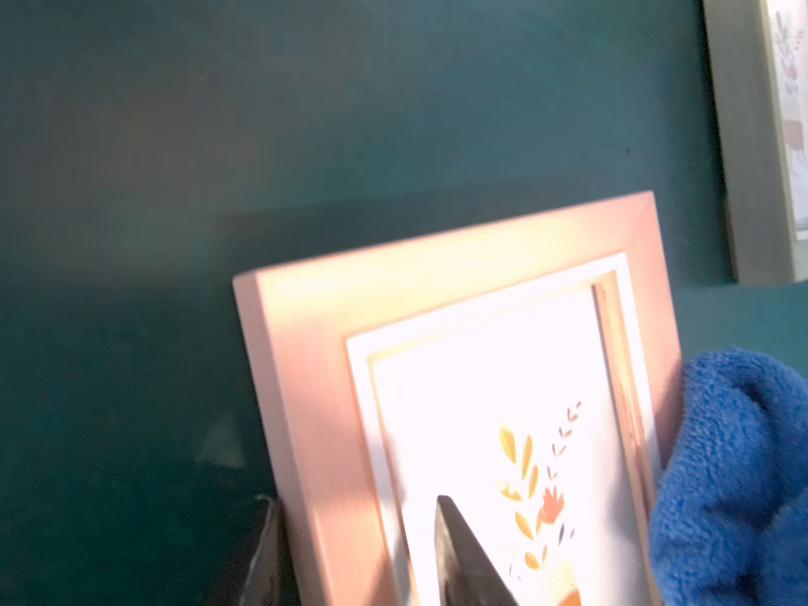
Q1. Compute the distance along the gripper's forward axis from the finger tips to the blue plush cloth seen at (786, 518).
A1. 1.2 centimeters

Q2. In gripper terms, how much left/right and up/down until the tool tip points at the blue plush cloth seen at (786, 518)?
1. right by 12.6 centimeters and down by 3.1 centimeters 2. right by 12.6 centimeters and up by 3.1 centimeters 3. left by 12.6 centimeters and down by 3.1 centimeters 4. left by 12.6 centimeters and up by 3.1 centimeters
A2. 1.

